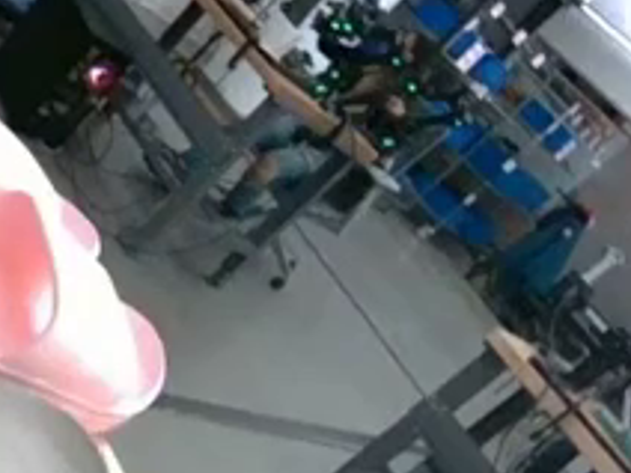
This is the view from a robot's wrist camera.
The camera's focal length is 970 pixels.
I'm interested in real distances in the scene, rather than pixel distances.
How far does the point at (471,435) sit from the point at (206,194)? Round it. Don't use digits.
One hundred thirty-four centimetres.

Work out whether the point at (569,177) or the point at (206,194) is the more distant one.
The point at (569,177).

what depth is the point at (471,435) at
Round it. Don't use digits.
Three hundred twenty-one centimetres.

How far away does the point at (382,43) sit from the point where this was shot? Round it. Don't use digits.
Three hundred eighty-one centimetres.

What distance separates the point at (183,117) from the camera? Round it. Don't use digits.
Three hundred sixty-four centimetres.

